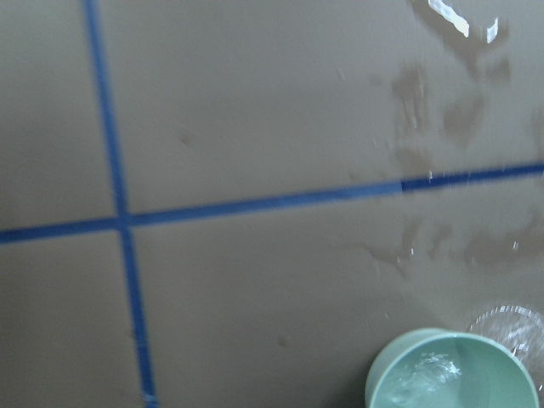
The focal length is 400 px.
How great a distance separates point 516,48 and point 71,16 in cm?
33.8

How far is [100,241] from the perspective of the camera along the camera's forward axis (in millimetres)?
292

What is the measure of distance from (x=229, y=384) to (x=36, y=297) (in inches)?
6.17

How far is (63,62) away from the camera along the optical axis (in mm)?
288

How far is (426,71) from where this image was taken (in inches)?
11.97

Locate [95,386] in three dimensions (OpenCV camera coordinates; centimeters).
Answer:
(-13.1, 13.4, 29.3)

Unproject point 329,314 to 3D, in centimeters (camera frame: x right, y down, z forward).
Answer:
(4.4, 8.2, 30.2)

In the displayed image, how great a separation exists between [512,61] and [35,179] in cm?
37.4

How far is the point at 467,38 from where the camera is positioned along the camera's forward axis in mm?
306

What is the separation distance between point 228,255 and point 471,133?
21.0 cm

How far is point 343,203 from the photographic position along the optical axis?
0.30 metres

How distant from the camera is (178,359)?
0.30 m

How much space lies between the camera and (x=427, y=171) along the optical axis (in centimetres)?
30.5

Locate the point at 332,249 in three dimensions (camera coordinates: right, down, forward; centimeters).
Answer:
(4.6, 3.3, 30.2)

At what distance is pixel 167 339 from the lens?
296mm

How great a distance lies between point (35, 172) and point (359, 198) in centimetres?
24.1

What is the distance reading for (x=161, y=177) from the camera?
11.58 inches

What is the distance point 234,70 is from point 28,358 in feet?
0.86
